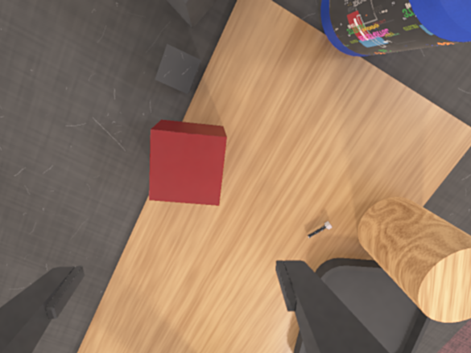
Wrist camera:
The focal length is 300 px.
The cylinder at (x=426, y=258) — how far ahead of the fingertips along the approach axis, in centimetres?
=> 7 centimetres
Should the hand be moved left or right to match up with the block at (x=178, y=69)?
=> left
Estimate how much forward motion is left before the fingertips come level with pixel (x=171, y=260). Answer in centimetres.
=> 14 centimetres
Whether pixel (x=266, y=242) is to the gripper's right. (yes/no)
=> yes
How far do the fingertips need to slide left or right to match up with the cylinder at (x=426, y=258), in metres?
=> 0.14 metres to the right
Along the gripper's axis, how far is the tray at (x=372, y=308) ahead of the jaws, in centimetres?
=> 14 centimetres
